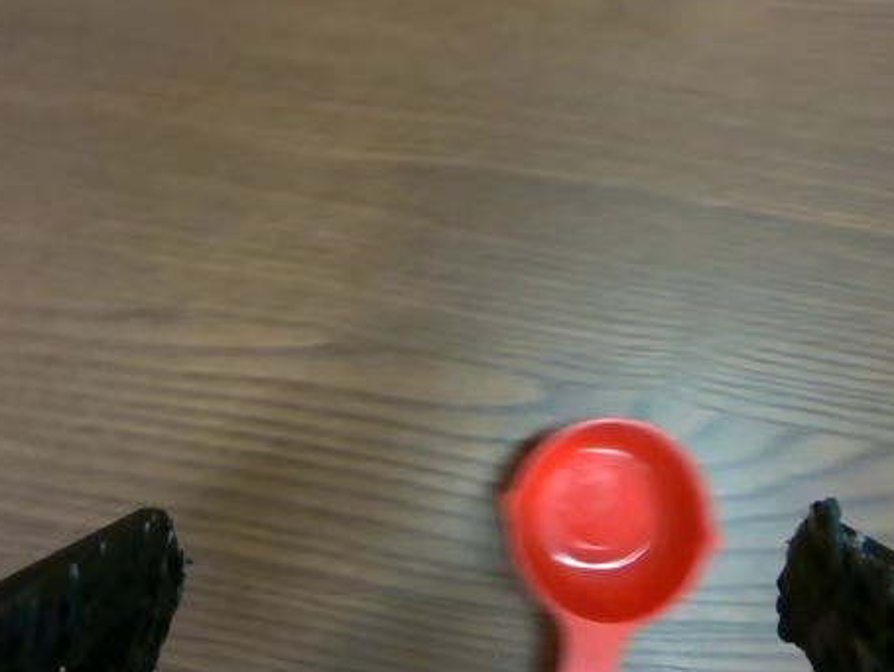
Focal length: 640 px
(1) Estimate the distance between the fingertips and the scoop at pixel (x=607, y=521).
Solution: 137 millimeters.
